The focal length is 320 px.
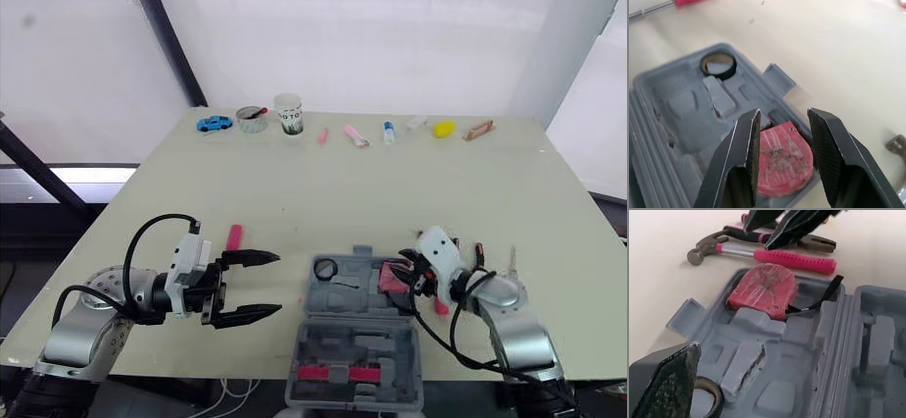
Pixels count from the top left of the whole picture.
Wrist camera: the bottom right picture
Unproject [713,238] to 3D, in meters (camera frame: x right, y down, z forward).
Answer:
(-0.070, -0.097, 0.420)

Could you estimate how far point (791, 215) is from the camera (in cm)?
27.5

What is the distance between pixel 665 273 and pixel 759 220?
141 mm

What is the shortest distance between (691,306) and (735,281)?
0.06 metres

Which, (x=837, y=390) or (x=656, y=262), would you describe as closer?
(x=837, y=390)

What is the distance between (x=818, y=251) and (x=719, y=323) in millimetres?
185

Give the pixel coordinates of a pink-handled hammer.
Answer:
[761, 255]

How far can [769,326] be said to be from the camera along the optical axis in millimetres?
279

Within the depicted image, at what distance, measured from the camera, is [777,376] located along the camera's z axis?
0.24m

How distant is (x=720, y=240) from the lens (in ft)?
1.41

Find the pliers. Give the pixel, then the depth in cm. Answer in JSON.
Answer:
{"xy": [814, 244], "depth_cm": 40.7}

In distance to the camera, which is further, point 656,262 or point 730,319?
point 656,262

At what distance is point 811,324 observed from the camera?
283 mm

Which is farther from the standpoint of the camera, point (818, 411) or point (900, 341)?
point (900, 341)

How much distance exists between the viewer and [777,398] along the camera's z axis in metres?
0.22

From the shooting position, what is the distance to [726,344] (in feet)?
0.87

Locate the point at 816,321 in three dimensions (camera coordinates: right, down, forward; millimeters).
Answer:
(44, 7, 287)

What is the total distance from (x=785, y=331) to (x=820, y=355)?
40 millimetres

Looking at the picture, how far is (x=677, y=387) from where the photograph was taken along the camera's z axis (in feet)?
0.27
